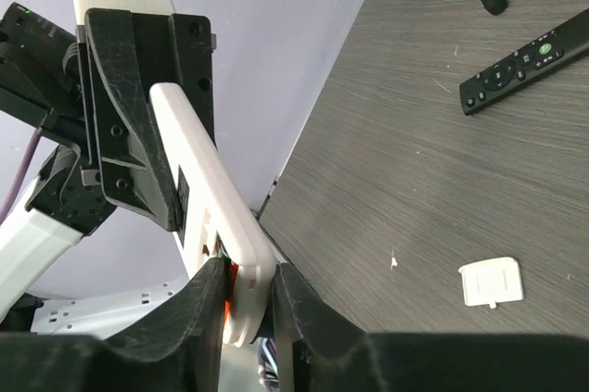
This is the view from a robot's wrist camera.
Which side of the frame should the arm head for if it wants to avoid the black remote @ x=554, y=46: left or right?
left
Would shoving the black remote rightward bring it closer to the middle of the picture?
no
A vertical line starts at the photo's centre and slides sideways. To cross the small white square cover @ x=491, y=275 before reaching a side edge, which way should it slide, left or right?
right
